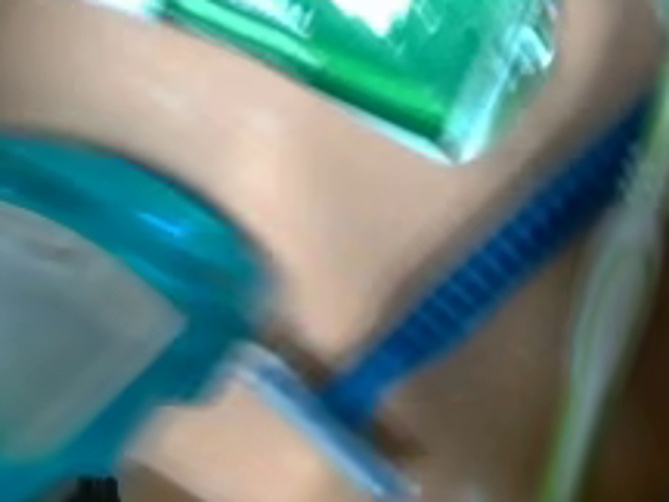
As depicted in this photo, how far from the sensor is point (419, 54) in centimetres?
17.4

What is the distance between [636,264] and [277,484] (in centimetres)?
9.8

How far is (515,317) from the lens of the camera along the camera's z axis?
216mm

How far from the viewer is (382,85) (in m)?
0.177

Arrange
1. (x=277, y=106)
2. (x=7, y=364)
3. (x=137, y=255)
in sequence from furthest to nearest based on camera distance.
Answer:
(x=277, y=106) → (x=137, y=255) → (x=7, y=364)

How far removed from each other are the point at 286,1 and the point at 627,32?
0.224 feet

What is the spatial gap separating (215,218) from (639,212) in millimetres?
89

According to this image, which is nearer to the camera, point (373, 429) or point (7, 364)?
point (7, 364)

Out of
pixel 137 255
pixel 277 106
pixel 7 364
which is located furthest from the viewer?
pixel 277 106

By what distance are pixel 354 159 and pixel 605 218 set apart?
53mm

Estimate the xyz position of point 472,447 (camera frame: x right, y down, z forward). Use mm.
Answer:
(31, 44, 228)

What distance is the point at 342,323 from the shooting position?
0.736 feet

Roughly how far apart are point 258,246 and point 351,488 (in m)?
0.061

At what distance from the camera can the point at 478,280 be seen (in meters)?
0.214

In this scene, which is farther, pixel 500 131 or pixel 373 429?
pixel 373 429

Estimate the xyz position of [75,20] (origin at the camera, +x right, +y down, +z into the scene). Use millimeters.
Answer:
(-56, -50, 216)

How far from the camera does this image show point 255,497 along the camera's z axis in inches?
9.60

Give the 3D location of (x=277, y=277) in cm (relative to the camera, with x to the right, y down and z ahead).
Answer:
(-1.2, 0.5, 22.4)

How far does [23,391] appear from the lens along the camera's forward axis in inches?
5.67

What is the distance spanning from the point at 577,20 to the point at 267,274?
86 mm

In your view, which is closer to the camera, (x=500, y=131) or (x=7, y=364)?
(x=7, y=364)

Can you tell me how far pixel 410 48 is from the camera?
0.570ft

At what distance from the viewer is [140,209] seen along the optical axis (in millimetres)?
203
